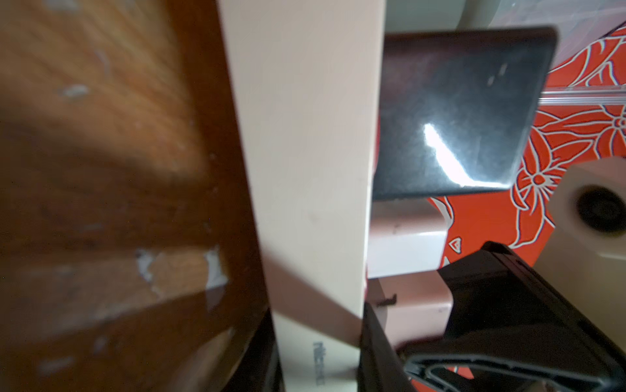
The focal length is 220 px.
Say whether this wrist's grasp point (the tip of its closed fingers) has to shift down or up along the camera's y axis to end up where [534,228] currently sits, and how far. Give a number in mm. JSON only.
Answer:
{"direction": "down", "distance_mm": 53}

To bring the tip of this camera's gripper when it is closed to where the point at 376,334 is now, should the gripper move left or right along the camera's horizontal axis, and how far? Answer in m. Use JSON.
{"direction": "right", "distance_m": 0.021}

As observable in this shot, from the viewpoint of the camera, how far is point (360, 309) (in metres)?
0.063

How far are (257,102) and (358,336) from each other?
0.068 m

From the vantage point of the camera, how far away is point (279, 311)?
62 millimetres

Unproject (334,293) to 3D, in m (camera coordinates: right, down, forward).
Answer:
(0.005, 0.026, 0.060)

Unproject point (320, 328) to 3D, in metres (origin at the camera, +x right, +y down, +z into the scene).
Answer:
(0.002, 0.038, 0.066)

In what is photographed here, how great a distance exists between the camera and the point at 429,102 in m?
0.054

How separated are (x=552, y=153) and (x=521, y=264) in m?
0.752

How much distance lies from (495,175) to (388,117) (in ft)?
0.119

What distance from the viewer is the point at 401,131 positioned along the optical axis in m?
0.057

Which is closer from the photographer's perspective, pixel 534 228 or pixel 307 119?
pixel 307 119

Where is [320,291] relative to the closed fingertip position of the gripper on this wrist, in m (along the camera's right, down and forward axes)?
(0.001, -0.025, -0.036)

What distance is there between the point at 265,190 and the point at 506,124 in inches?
2.51

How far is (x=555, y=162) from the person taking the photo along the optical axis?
637 millimetres

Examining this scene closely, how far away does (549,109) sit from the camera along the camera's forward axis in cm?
64.7

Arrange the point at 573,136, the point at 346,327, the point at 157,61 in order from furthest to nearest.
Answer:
1. the point at 573,136
2. the point at 346,327
3. the point at 157,61

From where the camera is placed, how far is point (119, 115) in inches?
1.57

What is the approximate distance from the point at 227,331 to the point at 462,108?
9.8 centimetres

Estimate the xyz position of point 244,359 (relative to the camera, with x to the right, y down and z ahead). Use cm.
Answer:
(-2.1, 4.7, 6.5)

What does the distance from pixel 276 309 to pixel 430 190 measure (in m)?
0.055

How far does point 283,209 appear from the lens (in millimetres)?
50

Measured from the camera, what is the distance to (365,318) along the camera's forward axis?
82 millimetres

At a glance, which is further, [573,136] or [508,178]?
[573,136]

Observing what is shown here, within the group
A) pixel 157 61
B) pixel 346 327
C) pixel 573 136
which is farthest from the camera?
pixel 573 136

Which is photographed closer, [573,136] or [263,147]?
[263,147]

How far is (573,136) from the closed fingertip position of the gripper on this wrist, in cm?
94.0
